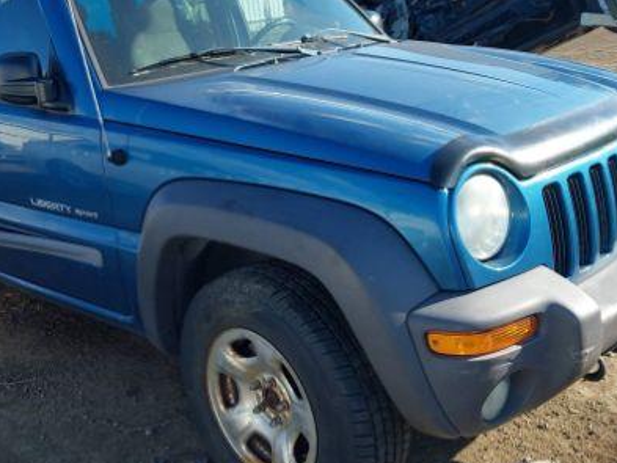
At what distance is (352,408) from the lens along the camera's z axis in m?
2.51

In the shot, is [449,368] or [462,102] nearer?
[449,368]

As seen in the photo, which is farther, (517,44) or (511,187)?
(517,44)

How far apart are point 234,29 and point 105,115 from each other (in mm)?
803

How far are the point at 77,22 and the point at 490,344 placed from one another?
1986 millimetres

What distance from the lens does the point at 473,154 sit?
236 cm

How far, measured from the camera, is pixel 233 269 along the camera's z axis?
2966mm

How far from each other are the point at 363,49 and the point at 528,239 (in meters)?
1.44

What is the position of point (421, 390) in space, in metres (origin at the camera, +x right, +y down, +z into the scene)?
(0.31, 0.44, 2.39)

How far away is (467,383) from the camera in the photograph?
2.34m

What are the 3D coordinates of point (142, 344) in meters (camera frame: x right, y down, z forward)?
(-0.86, 0.58, 4.39)

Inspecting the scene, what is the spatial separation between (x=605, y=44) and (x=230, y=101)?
12662 mm

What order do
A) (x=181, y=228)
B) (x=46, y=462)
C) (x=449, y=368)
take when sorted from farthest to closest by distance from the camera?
1. (x=46, y=462)
2. (x=181, y=228)
3. (x=449, y=368)

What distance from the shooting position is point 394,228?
7.78ft

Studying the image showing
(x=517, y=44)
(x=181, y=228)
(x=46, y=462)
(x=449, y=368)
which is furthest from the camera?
(x=517, y=44)

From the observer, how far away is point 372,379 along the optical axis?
2.56 metres

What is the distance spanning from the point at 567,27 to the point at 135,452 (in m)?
5.22

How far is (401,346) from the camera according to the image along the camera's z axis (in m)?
2.36

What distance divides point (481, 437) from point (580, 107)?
4.42 ft

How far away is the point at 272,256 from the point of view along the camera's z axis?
2573 mm

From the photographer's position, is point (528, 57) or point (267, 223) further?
point (528, 57)

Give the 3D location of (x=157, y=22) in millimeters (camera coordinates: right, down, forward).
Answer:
(-605, -839, 3364)

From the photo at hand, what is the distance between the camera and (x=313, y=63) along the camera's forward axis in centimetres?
329
